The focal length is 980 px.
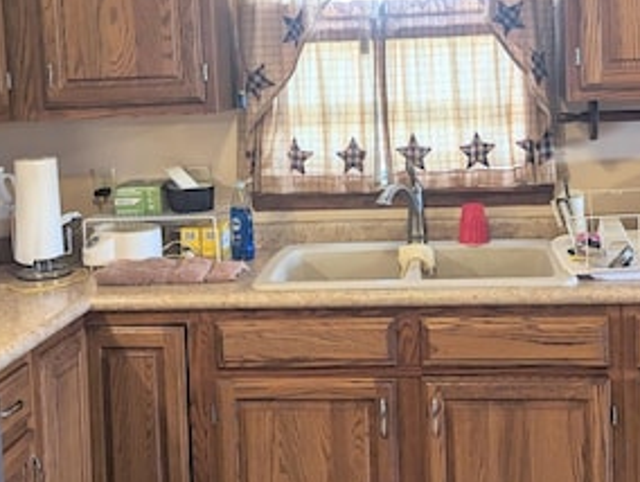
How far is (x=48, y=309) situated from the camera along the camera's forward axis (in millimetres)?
2410

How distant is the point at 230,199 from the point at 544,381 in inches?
45.7

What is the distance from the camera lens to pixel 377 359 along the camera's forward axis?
250 cm

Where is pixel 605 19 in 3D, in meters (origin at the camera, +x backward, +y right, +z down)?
(-2.56, 0.77, -0.60)

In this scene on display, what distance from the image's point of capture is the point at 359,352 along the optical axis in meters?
2.50

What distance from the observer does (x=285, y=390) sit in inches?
99.9

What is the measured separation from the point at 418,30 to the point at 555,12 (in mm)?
414

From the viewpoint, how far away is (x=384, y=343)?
8.16 feet

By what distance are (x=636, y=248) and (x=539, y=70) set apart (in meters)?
0.60

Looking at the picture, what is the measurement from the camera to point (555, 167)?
2.95 metres

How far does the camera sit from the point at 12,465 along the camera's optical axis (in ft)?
7.11

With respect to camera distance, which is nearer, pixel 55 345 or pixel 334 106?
pixel 55 345

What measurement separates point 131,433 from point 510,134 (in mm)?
1381

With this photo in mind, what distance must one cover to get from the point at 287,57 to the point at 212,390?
40.9 inches

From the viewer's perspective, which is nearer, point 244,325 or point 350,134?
point 244,325

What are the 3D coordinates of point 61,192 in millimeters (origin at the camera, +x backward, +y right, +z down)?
(-3171, -827, -160)

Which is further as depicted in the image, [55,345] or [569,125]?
[569,125]

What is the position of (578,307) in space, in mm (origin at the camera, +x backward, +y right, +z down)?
(-2407, 632, 160)

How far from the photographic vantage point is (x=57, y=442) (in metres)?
2.40

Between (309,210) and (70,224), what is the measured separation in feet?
2.39

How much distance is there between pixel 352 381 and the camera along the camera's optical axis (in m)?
2.51
